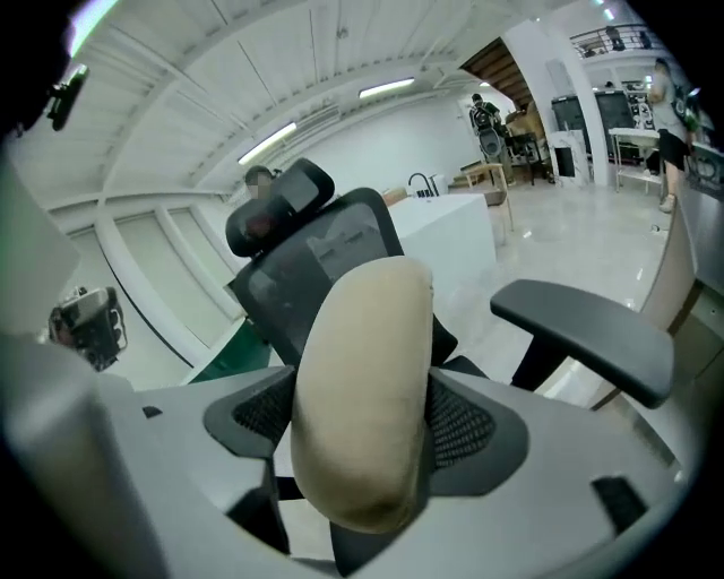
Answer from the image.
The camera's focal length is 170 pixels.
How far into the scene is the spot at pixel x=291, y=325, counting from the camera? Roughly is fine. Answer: It's roughly 0.5 m from the lens.
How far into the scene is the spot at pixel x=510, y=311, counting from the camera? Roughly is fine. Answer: It's roughly 0.2 m from the lens.
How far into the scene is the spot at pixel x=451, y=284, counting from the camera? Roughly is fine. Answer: It's roughly 1.2 m from the lens.
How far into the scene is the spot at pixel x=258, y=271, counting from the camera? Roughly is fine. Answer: It's roughly 0.5 m from the lens.
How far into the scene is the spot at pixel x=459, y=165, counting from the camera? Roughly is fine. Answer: It's roughly 4.0 m from the lens.
